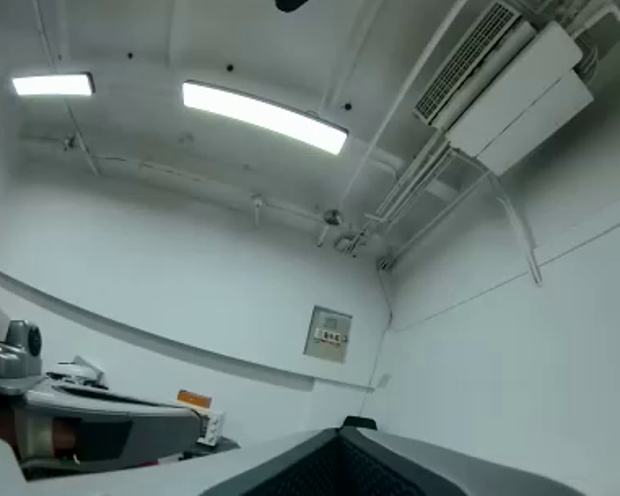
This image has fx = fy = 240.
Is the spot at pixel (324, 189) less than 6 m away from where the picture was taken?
Yep.
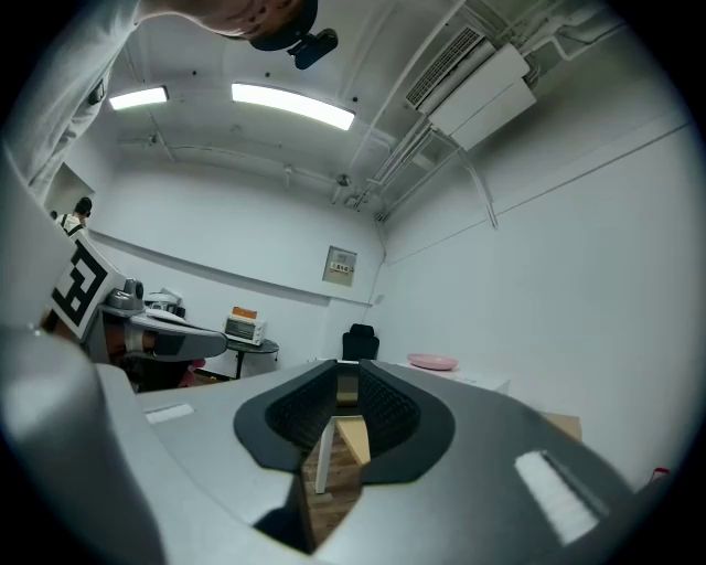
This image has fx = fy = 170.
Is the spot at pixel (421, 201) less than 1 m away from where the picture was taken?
Nope.
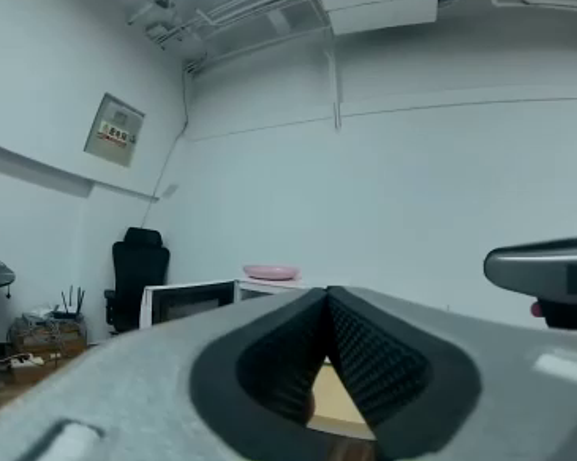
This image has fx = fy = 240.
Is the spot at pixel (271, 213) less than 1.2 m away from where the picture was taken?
Nope.
